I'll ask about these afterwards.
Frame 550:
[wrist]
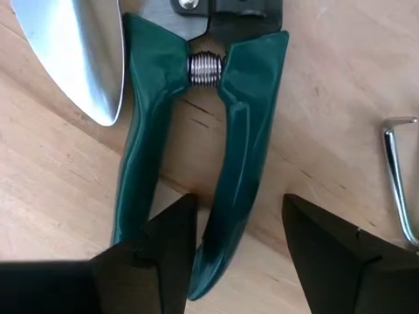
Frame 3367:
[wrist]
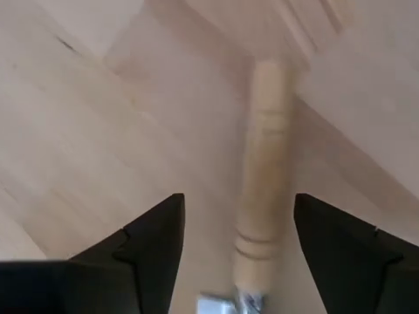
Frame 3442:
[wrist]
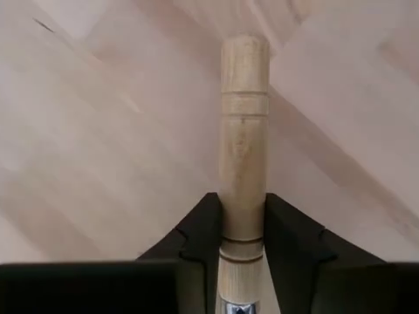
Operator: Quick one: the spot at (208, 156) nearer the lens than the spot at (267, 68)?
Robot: No.
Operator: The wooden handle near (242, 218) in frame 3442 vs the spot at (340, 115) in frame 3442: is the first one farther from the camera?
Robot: No.
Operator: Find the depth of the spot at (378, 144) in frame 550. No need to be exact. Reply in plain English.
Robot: The distance from the camera to the spot at (378, 144) in frame 550 is 101 mm.
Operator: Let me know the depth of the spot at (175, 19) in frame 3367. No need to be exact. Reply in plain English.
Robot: The z-distance from the camera to the spot at (175, 19) in frame 3367 is 131 mm.
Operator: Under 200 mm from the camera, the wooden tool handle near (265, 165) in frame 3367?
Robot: Yes.
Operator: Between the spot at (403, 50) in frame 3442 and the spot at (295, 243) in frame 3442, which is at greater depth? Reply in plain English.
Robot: When the spot at (403, 50) in frame 3442 and the spot at (295, 243) in frame 3442 are compared by camera distance, the farther is the spot at (403, 50) in frame 3442.
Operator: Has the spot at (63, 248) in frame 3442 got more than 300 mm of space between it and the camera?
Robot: No.
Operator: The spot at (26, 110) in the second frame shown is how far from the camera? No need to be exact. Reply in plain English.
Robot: From where the picture was taken, the spot at (26, 110) in the second frame shown is about 145 mm away.
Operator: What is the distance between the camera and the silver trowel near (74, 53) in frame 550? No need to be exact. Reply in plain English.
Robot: In camera coordinates, the silver trowel near (74, 53) in frame 550 has a depth of 90 mm.
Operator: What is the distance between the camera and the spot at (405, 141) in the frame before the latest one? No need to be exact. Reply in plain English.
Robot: Measured from the camera, the spot at (405, 141) in the frame before the latest one is 116 mm away.
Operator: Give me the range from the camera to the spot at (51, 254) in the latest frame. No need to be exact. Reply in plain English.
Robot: The distance between the lens and the spot at (51, 254) in the latest frame is 149 mm.
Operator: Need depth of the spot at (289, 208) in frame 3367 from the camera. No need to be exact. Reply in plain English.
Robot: The range from the camera to the spot at (289, 208) in frame 3367 is 125 mm.
